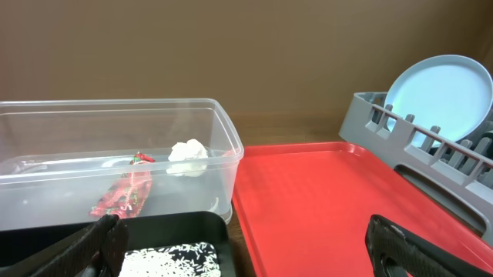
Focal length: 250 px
Relative to the gripper, the red tray at 313,187 is on the right.
The depth of the red tray at 313,187 is 15.8 inches.
